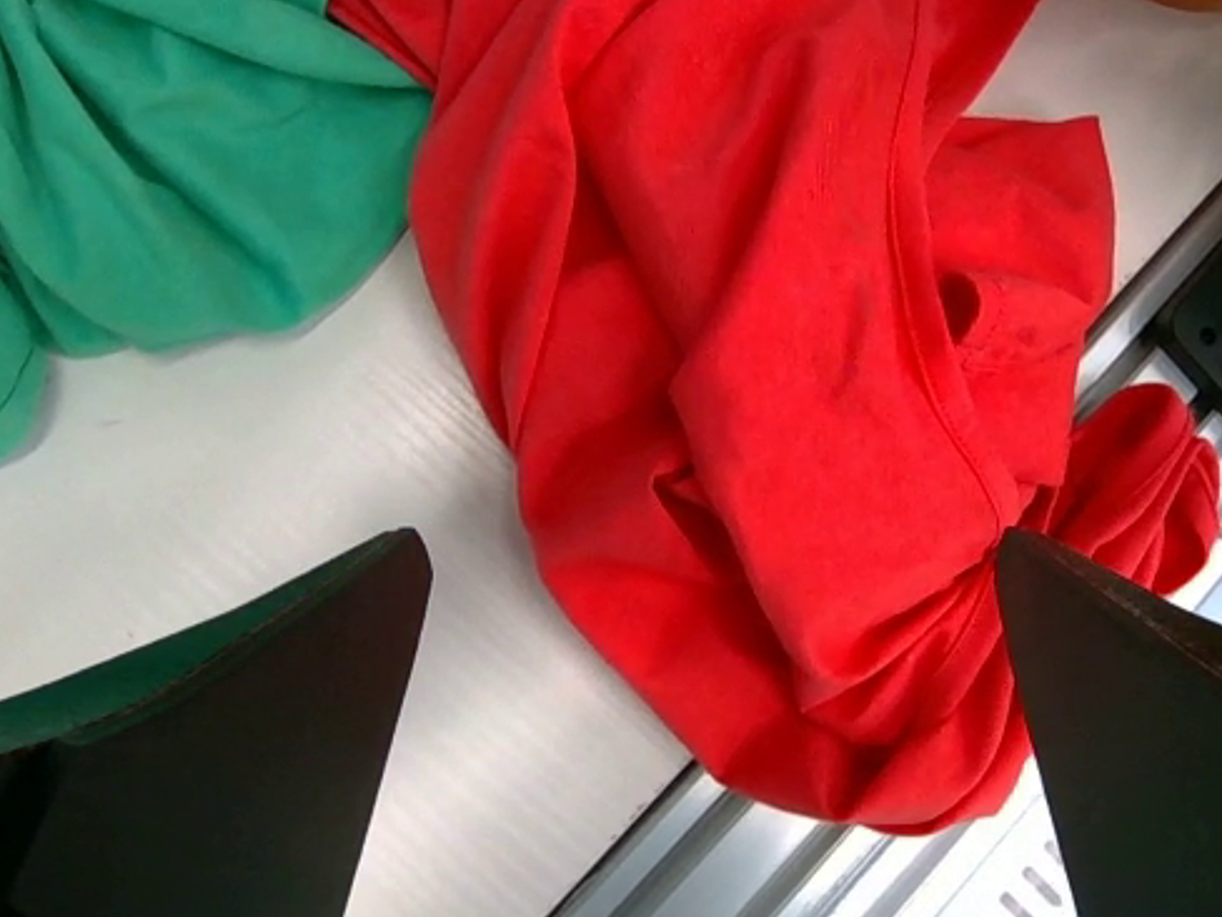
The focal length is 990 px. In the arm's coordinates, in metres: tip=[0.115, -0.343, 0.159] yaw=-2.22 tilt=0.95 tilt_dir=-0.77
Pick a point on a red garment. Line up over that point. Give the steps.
Red garment: at (767, 299)
Where the gripper would land: (647, 528)
Error right in the image ≈ 0.027 m
Error up in the image ≈ 0.056 m
Image right, in the arm's axes = (cos(yaw), sin(yaw)) = (cos(-2.22), sin(-2.22)) = (-0.605, -0.797)
Image up, in the arm's axes = (-sin(yaw), cos(yaw)) = (0.797, -0.605)
Move = error right · image right + error up · image up = 0.027 · (-0.605, -0.797) + 0.056 · (0.797, -0.605) = (0.028, -0.055) m
Goal = tip + move = (0.115, -0.343) + (0.028, -0.055) = (0.143, -0.398) m
Distance to move = √(0.028² + (-0.055)²) = 0.062 m
Already lined up (within 0.02 m)? 0.062 ≥ 0.02, so no
